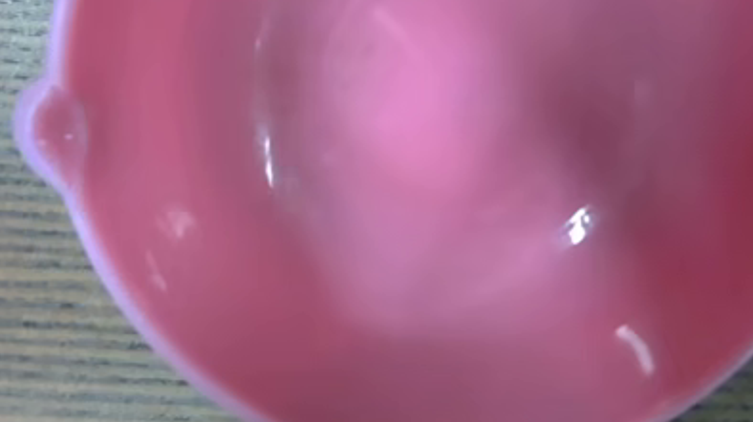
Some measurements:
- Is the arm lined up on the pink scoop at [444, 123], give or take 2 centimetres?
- Nope
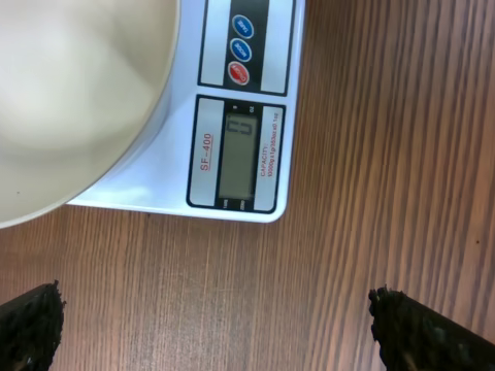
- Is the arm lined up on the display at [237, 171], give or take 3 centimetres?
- Yep
